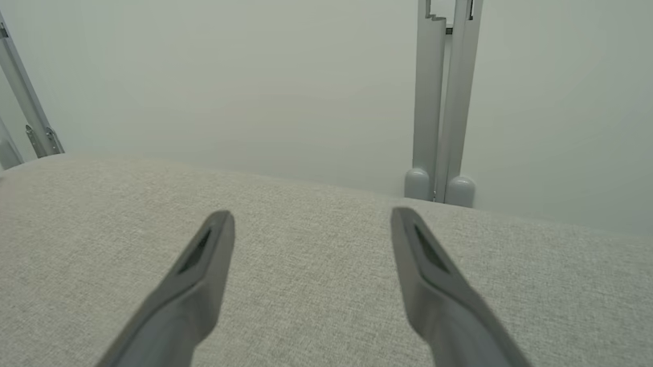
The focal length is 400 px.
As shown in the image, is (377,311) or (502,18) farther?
(502,18)

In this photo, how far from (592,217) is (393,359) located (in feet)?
1.59

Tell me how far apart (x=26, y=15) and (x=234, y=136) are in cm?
58.7

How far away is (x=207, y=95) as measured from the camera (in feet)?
2.48

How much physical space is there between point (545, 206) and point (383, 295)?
0.44 metres

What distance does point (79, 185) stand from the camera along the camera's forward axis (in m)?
0.42

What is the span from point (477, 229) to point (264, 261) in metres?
0.16

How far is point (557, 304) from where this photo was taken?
0.24 metres

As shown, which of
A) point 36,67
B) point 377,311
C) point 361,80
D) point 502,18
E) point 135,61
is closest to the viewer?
point 377,311

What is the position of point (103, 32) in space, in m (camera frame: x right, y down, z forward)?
(-0.457, -0.311, 0.785)

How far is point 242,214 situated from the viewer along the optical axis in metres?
0.34

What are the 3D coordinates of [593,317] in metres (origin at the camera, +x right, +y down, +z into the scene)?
(0.150, 0.076, 0.229)

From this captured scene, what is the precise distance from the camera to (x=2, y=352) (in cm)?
22.6

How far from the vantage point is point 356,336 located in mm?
223

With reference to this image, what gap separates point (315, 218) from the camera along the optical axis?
33.5 cm

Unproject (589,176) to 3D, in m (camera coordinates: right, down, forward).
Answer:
(0.345, -0.009, 0.541)

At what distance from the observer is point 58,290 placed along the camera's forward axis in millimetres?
270

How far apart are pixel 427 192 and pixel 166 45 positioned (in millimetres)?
547

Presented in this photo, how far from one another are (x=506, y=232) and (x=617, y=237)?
7.5 cm

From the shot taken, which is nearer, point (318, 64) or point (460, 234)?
point (460, 234)

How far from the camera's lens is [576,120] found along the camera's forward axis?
0.52 m

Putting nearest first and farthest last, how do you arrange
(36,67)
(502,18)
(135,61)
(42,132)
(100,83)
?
(502,18)
(135,61)
(100,83)
(36,67)
(42,132)

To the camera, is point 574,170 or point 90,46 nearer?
point 574,170
